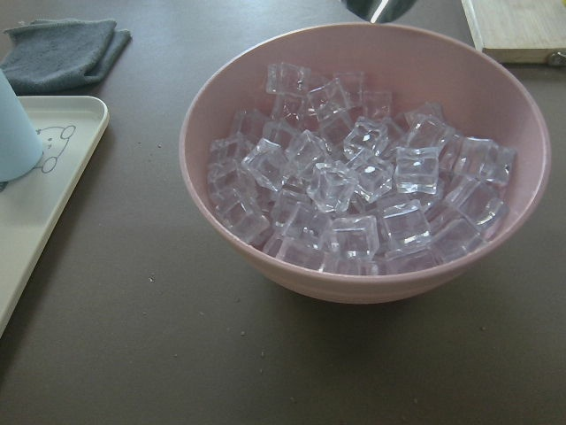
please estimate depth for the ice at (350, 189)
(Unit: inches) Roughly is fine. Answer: About 10 inches from the camera.
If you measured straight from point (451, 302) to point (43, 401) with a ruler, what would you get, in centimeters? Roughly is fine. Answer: About 26 centimeters, straight-line.
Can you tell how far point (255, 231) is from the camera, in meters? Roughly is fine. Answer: It's roughly 0.23 meters from the lens.
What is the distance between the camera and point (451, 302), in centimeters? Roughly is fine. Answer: About 27 centimeters from the camera.
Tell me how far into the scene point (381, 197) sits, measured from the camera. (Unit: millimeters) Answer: Around 247 millimeters.
